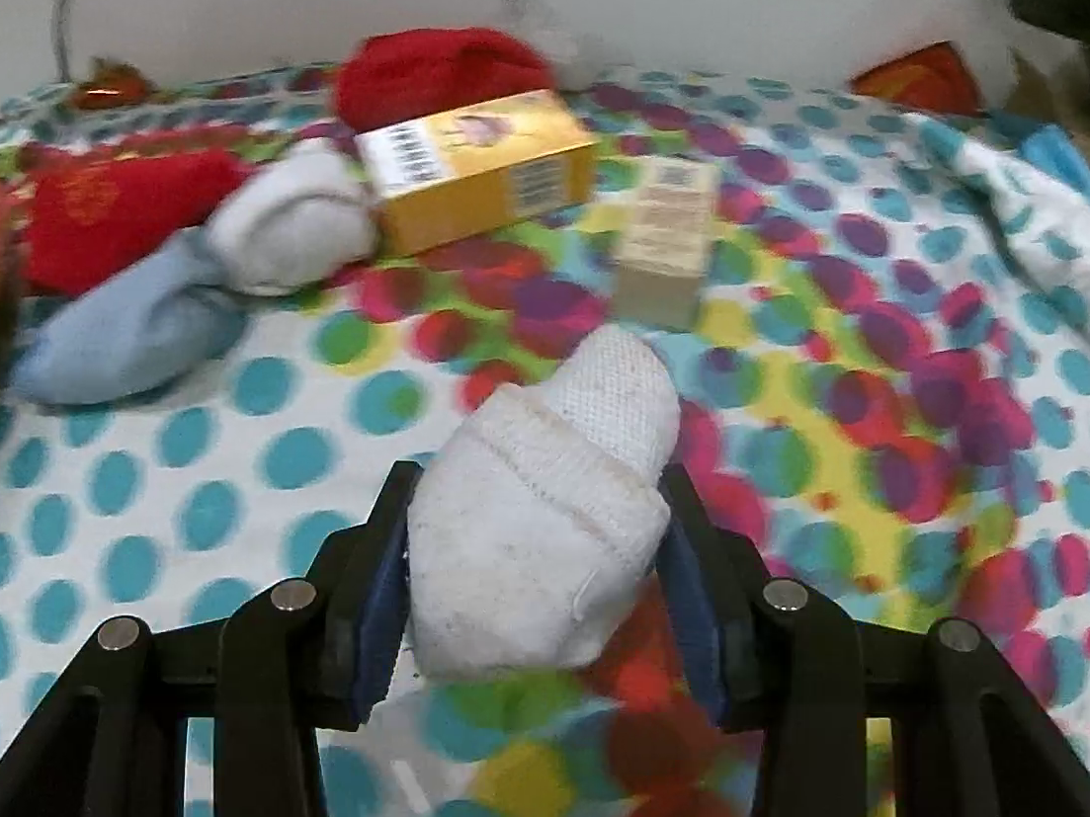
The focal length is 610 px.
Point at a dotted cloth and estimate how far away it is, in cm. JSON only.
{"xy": [938, 418], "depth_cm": 17.1}
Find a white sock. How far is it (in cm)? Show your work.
Location: (538, 520)
Opposite edges: (411, 502), (663, 502)
Size in the image = 663 - 411 = 252 px
Real size ≈ 4.2 cm
Depth = focal length · real size / size in the image = 610 · 4.2 / 252 = 10.2 cm
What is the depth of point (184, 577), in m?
0.14
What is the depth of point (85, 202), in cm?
20.1
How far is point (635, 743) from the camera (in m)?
0.12
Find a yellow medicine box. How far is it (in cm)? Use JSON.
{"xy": [461, 172], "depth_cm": 21.5}
